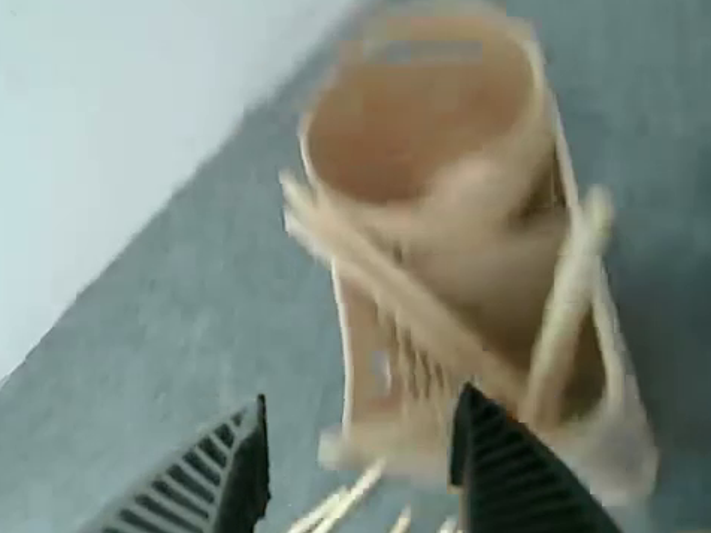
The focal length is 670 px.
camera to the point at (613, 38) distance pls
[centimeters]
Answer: 41.7
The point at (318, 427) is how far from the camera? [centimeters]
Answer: 37.6
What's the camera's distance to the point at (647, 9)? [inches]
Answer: 16.5
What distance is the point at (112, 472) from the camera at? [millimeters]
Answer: 423
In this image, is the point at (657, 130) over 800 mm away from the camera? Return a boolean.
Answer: false
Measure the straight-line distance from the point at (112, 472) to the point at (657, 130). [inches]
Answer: 15.0
